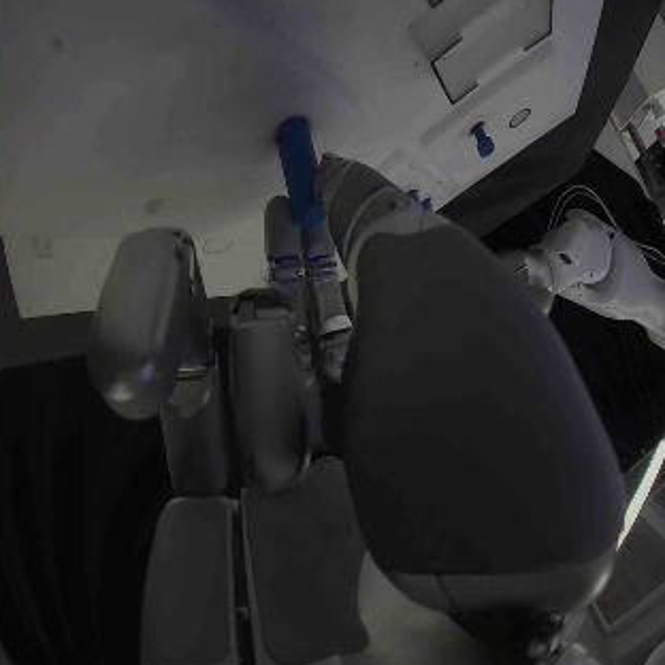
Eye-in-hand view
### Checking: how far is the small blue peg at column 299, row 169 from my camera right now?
It's 11.0 cm away.

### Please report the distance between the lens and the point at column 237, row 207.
15.1 cm.

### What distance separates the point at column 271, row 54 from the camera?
Its depth is about 8.1 cm.

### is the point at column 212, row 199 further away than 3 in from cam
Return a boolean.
true

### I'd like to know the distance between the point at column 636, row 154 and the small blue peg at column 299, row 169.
It's about 196.4 cm.

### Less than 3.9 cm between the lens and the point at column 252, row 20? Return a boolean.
false

